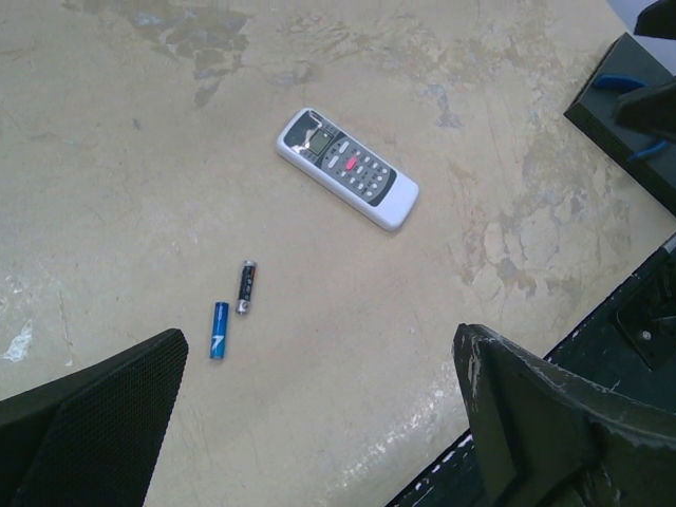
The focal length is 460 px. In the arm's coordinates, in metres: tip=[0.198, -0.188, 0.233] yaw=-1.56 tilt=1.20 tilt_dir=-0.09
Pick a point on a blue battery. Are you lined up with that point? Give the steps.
Blue battery: pixel (220, 316)
Where the gripper would land, going straight down: (262, 381)
Offset right in the picture: about -0.036 m
Offset up in the picture: about 0.046 m
Picture right, in the arm's axes = (cos(yaw), sin(yaw)) = (cos(-1.56), sin(-1.56)) = (0.011, -1.000)
Picture up, in the arm's axes = (-sin(yaw), cos(yaw)) = (1.000, 0.011)
Move = offset right * picture right + offset up * picture up = -0.036 * (0.011, -1.000) + 0.046 * (1.000, 0.011) = (0.046, 0.037) m
Goal = tip + move = (0.198, -0.188) + (0.046, 0.037) = (0.244, -0.151) m
Length of the move = sqrt(0.046^2 + 0.037^2) = 0.059 m
Lined up (within 0.02 m)? 0.059 >= 0.02, so no
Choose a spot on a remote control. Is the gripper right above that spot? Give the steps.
Remote control: pixel (316, 147)
Where the gripper would land, going straight down: (262, 381)
Offset right in the picture: about 0.031 m
Offset up in the picture: about 0.200 m
Picture right, in the arm's axes = (cos(yaw), sin(yaw)) = (cos(-1.56), sin(-1.56)) = (0.011, -1.000)
Picture up, in the arm's axes = (-sin(yaw), cos(yaw)) = (1.000, 0.011)
Move = offset right * picture right + offset up * picture up = 0.031 * (0.011, -1.000) + 0.200 * (1.000, 0.011) = (0.200, -0.029) m
Goal = tip + move = (0.198, -0.188) + (0.200, -0.029) = (0.398, -0.217) m
Length of the move = sqrt(0.200^2 + (-0.029)^2) = 0.202 m
Lined up (within 0.02 m)? 0.202 >= 0.02, so no
